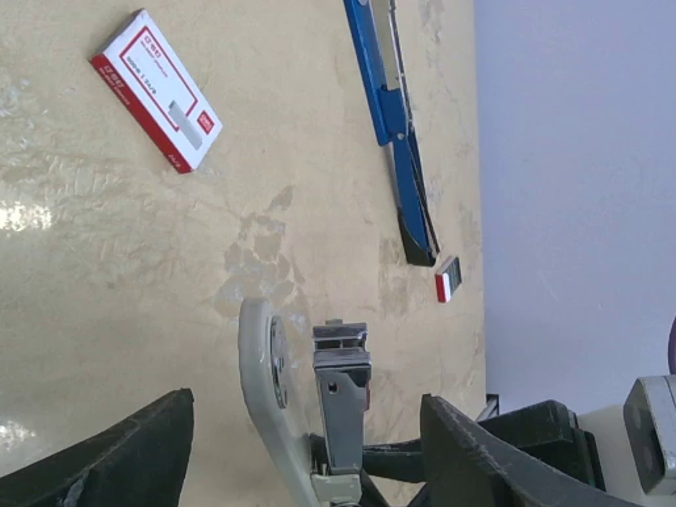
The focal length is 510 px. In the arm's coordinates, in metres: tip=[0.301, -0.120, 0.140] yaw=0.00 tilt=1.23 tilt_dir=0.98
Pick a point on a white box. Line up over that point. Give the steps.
White box: at (139, 66)
Spot straight below the gripper: (52, 385)
Gap right in the picture ≈ 0.027 m
Gap up in the picture ≈ 0.150 m
Picture right, in the arm's axes = (cos(yaw), sin(yaw)) = (cos(0.00), sin(0.00)) = (1.000, 0.000)
Picture up, in the arm's axes = (-sin(yaw), cos(yaw)) = (0.000, 1.000)
Move = gap right · picture right + gap up · picture up = 0.027 · (1.000, 0.000) + 0.150 · (0.000, 1.000) = (0.027, 0.150) m
New position = tip + move = (0.301, -0.120) + (0.027, 0.150) = (0.328, 0.030) m
Distance to move = √(0.027² + 0.150²) = 0.152 m
Lined up before the move (within 0.02 m)? 0.152 ≥ 0.02, so no
